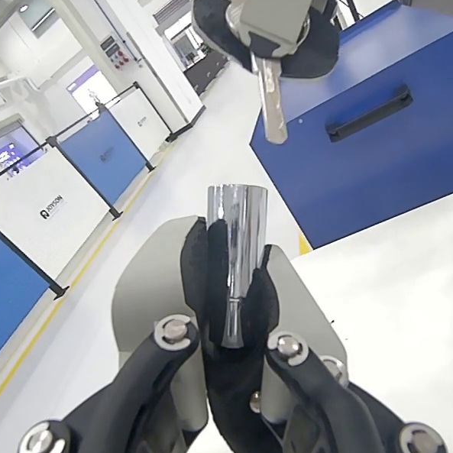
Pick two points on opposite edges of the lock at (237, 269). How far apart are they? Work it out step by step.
Physical span ≈ 5.2 cm
Opposite edges: (237, 183), (237, 347)
Span in the image = 347 - 183 = 164 px
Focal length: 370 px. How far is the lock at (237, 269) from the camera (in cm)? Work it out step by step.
Distance from the camera = focal length × physical span / span in the image = 370 × 5.2 / 164 = 11.7 cm
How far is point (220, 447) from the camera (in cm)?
43.5
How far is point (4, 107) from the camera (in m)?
5.484
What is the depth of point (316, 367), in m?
0.086
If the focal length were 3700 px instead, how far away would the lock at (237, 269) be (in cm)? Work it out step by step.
Distance from the camera = focal length × physical span / span in the image = 3700 × 5.2 / 164 = 117.3 cm
